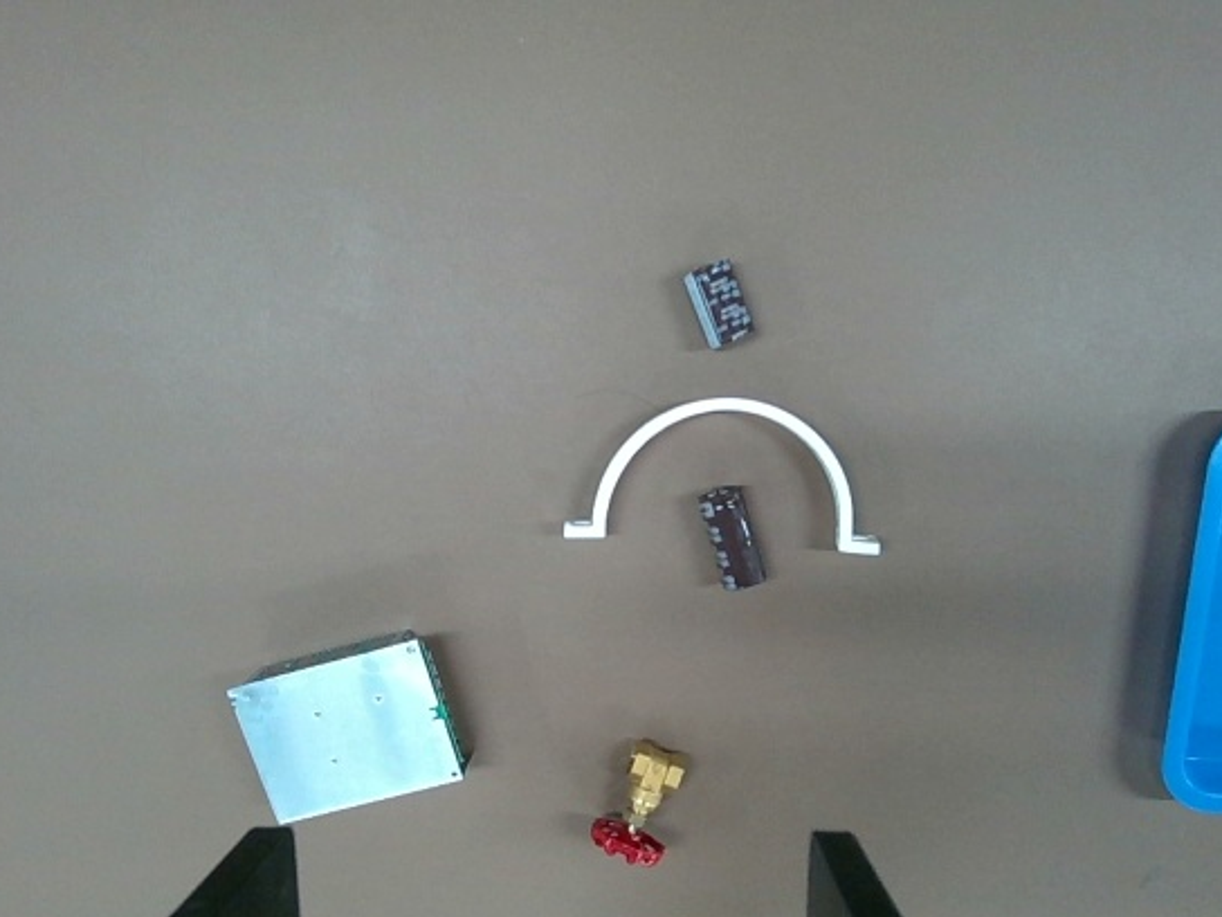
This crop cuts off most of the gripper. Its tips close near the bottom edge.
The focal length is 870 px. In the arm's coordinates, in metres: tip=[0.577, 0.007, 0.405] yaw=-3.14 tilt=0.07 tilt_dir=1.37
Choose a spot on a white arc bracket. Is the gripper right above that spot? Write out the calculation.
White arc bracket: at (578, 529)
Spot straight below the gripper: (600, 545)
Gap right in the picture ~ -0.013 m
Gap up in the picture ~ 0.014 m
Picture right, in the arm's axes = (cos(yaw), sin(yaw)) = (cos(-3.14), sin(-3.14)) = (-1.000, -0.002)
Picture up, in the arm's axes = (-sin(yaw), cos(yaw)) = (0.002, -1.000)
Move = gap right * picture right + gap up * picture up = -0.013 * (-1.000, -0.002) + 0.014 * (0.002, -1.000) = (0.013, -0.014) m
Target = tip + move = (0.577, 0.007) + (0.013, -0.014) = (0.590, -0.007) m
Distance to move = sqrt(0.013**2 + (-0.014)**2) = 0.019 m
Lined up (within 0.02 m)? 0.019 < 0.02, so yes
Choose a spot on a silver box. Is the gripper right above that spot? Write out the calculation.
Silver box: at (347, 729)
Spot straight below the gripper: (600, 545)
Gap right in the picture ~ -0.164 m
Gap up in the picture ~ -0.112 m
Picture right, in the arm's axes = (cos(yaw), sin(yaw)) = (cos(-3.14), sin(-3.14)) = (-1.000, -0.002)
Picture up, in the arm's axes = (-sin(yaw), cos(yaw)) = (0.002, -1.000)
Move = gap right * picture right + gap up * picture up = -0.164 * (-1.000, -0.002) + (-0.112) * (0.002, -1.000) = (0.164, 0.112) m
Target = tip + move = (0.577, 0.007) + (0.164, 0.112) = (0.741, 0.119) m
Distance to move = sqrt(0.164**2 + 0.112**2) = 0.199 m
Lined up (within 0.02 m)? 0.199 >= 0.02, so no
